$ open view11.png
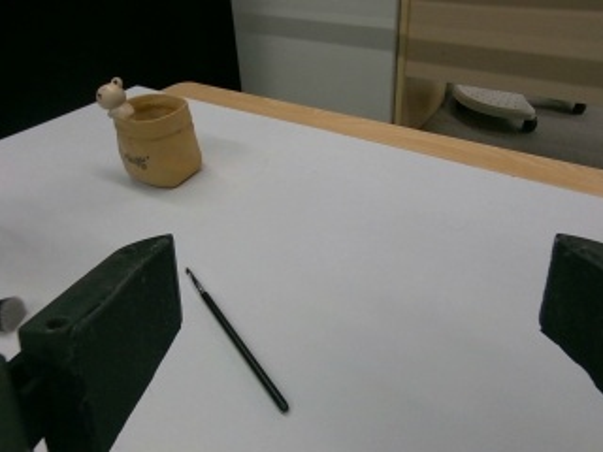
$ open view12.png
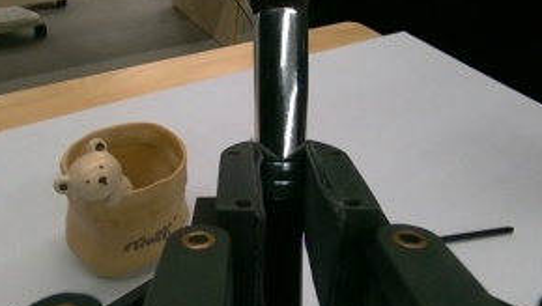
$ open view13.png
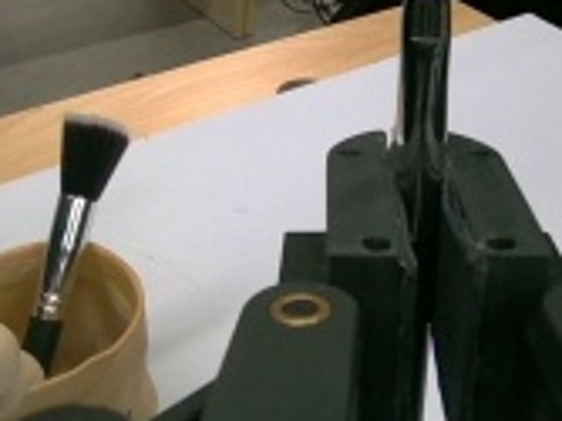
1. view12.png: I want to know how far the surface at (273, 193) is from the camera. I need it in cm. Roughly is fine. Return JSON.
{"estimate_cm": 9}
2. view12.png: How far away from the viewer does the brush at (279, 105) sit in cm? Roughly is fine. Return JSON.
{"estimate_cm": 9}
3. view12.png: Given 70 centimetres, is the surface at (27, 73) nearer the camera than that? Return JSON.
{"estimate": false}
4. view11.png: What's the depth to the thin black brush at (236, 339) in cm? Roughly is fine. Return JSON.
{"estimate_cm": 28}
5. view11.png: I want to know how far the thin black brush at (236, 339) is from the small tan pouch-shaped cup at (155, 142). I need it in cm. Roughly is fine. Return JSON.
{"estimate_cm": 23}
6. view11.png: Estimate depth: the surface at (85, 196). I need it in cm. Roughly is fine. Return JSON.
{"estimate_cm": 44}
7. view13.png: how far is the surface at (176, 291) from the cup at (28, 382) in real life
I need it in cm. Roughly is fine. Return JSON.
{"estimate_cm": 14}
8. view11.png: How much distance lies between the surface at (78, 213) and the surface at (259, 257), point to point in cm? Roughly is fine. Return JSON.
{"estimate_cm": 20}
